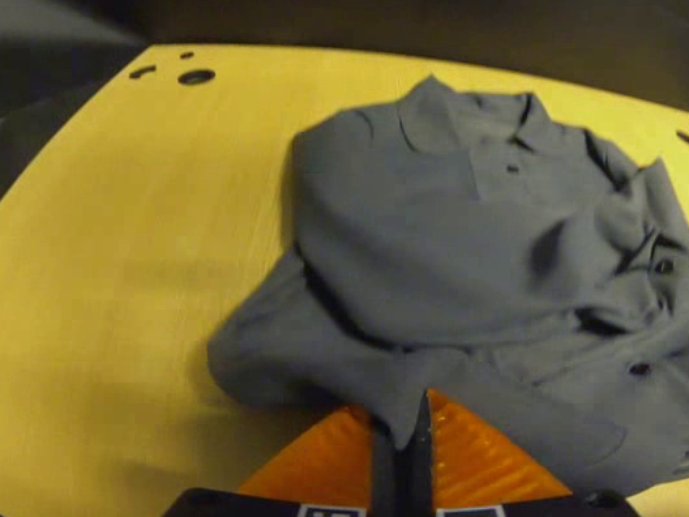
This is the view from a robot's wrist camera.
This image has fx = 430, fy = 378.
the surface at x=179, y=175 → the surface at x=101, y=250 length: 11.7 cm
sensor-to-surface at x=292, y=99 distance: 48.5 cm
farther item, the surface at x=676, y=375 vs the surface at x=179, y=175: The surface at x=179, y=175
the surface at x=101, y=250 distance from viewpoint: 31.0 cm
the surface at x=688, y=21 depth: 40.2 cm
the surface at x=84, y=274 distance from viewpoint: 29.1 cm
